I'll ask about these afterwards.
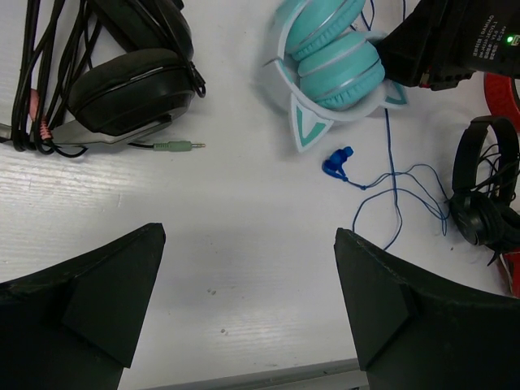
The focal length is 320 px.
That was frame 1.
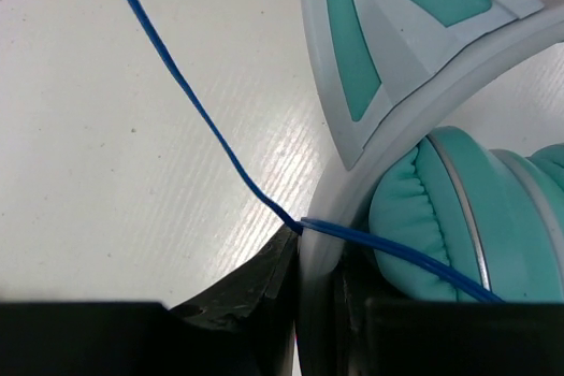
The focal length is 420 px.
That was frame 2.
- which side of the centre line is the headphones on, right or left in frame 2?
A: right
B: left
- A
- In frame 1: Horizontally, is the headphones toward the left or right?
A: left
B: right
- B
